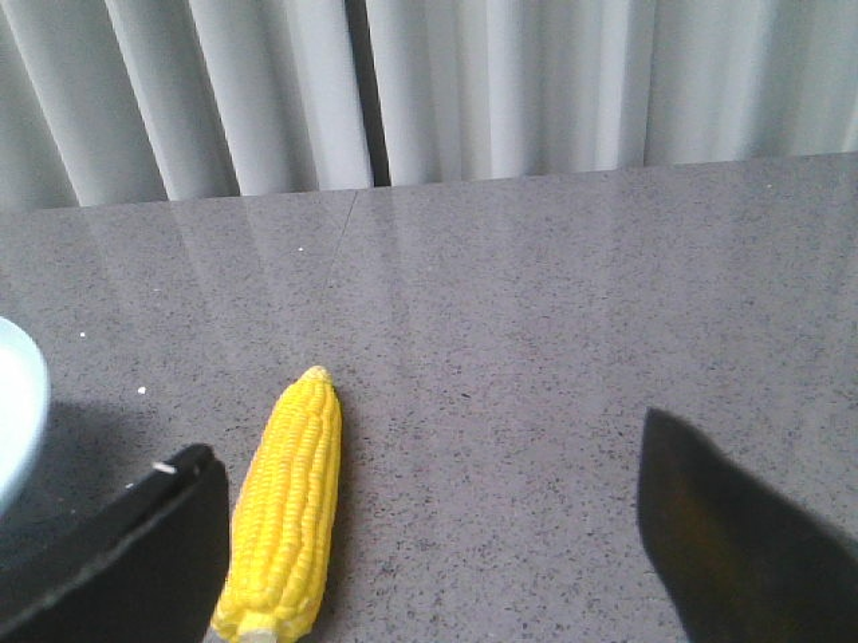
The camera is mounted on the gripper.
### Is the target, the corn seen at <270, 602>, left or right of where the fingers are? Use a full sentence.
Aligning the TCP with the corn seen at <270, 602> requires a shift to the left.

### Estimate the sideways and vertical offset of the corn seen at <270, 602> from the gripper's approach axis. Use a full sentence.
The sideways and vertical offset from the gripper's axis to the corn seen at <270, 602> is 6.9 centimeters left and 14.3 centimeters down.

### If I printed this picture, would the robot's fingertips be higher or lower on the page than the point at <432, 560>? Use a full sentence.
In the picture, the robot's fingertips appear higher than the point at <432, 560>.

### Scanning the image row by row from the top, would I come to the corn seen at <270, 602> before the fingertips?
No.

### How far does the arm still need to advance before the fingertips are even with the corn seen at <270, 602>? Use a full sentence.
For the fingertips to be even with the corn seen at <270, 602>, the arm must advance 11.9 centimeters.

